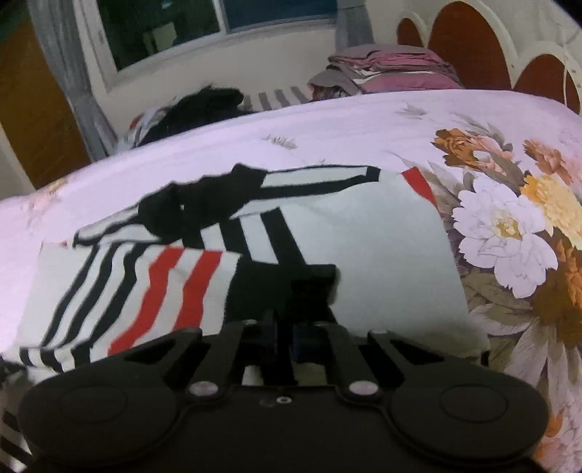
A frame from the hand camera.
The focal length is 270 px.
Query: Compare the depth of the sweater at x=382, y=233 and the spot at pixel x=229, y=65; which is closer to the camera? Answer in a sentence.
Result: That would be the sweater at x=382, y=233.
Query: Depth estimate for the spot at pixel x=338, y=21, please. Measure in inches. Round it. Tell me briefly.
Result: About 49 in from the camera.
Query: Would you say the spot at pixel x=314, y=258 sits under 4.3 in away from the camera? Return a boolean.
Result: False
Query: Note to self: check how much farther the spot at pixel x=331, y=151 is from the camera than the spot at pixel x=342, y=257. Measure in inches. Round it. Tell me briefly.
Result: About 5 in.
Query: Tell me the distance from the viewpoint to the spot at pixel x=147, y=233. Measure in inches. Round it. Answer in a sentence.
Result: It's 10 in away.
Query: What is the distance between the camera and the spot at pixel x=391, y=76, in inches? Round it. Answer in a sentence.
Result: It's roughly 29 in from the lens.
